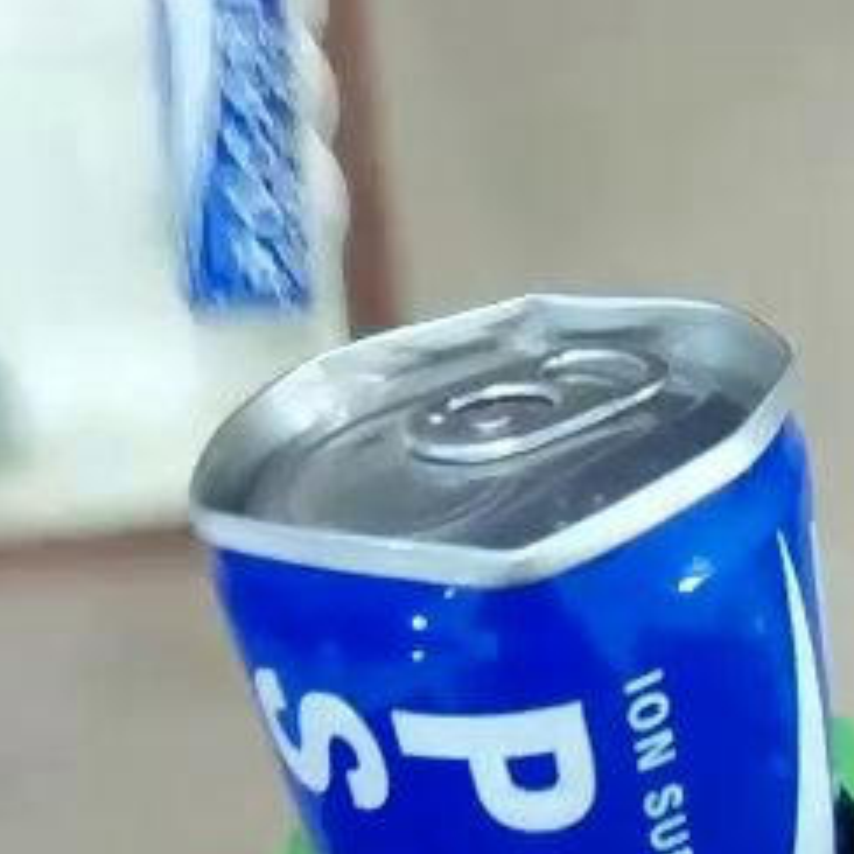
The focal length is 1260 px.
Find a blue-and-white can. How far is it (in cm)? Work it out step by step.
Position in the image: (232, 99)
Edge pixels: (164, 144), (307, 130)
Size in the image = sqrt((307 - 164)^2 + (144 - 130)^2) = 144 px
Physical size: about 5.7 cm
Depth = focal length * physical size / size in the image = 1260 * 5.7 / 144 = 49.9 cm
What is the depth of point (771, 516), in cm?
10.0
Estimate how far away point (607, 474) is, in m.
0.096
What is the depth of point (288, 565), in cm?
9.5
